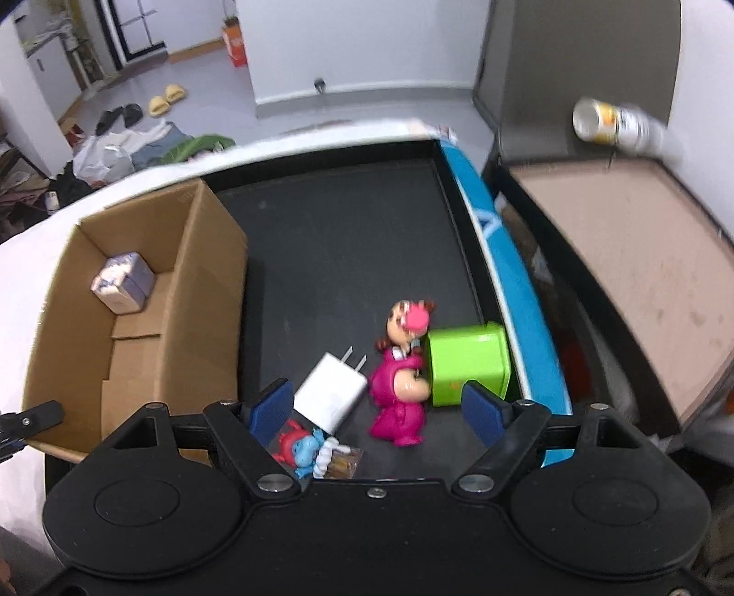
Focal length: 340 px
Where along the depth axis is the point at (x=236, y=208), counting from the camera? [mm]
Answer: 336 millimetres
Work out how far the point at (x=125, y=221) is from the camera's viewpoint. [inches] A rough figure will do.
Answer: 9 inches
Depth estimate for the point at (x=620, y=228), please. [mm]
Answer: 360 millimetres
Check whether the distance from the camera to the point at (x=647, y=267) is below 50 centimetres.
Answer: yes
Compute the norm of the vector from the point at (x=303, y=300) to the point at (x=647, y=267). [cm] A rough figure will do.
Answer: 40 centimetres
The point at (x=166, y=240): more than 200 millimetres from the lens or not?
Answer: yes
